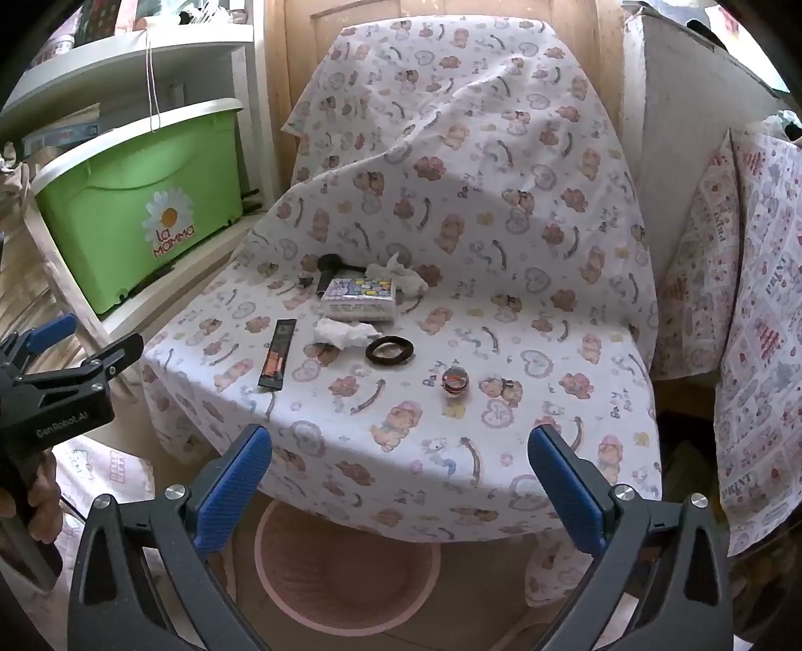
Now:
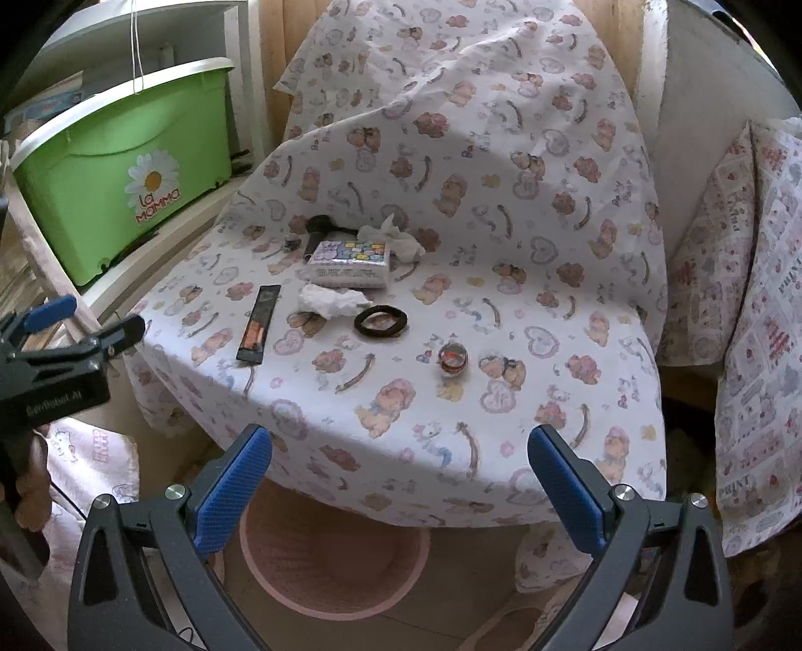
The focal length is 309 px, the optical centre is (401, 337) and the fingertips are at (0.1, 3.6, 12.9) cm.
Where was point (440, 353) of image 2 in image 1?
[444, 377]
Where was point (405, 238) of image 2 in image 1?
[409, 274]
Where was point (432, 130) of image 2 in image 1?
[430, 173]
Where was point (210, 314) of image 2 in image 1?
[231, 345]
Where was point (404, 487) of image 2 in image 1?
[415, 498]
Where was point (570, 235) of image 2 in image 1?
[561, 263]
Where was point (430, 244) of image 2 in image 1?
[432, 279]
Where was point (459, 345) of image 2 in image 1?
[460, 369]
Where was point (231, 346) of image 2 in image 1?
[252, 374]
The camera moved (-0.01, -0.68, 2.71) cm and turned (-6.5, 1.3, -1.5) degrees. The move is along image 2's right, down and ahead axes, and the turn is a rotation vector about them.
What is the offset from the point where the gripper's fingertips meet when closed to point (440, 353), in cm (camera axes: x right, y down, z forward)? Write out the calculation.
Match in image 1: (444, 377)
Lens distortion: small
Corrected for the turn = (444, 377) rotated by (6.5, -1.3, 1.5) degrees = (436, 343)
Parallax in y = 343 − 353 = -10 px
Pixels from centre = 343 − 337 = 6 px
Depth = (focal length × move down − pixels from centre × move ahead) / parallax = (309 × (-0.68) − 6 × 2.71) / (-10) = (-210.12 − 16.26) / (-10) = -226.38 / (-10) = 22.6 cm
Right of the camera = (x − centre x) × depth / focal length = (440 − 401) × 22.6 / 309 = 2.9 cm
Down from the camera = (y − centre y) × depth / focal length = (353 − 337) × 22.6 / 309 = 1.2 cm
Offset = (right, down, depth) − fingertips = (2.9, 1.2, 22.6) − (0.1, 3.6, 12.9) = (2.8, -2.4, 9.7) cm
Between the fingers? no
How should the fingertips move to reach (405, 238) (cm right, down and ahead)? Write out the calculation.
Match in image 1: (409, 274)
Lens distortion: small
Corrected for the turn = (409, 274) rotated by (6.5, -1.3, 1.5) degrees = (404, 237)
Parallax in x = 404 − 405 = -1 px, too small to triangulate
Estimated depth ≈ 31.6 cm
Right of the camera ≈ 0.4 cm
Down from the camera ≈ -10.6 cm
Offset = (right, down, depth) − fingertips = (0.4, -10.6, 31.6) − (0.1, 3.6, 12.9) = (0.3, -14.2, 18.7) cm
Between the fingers? no
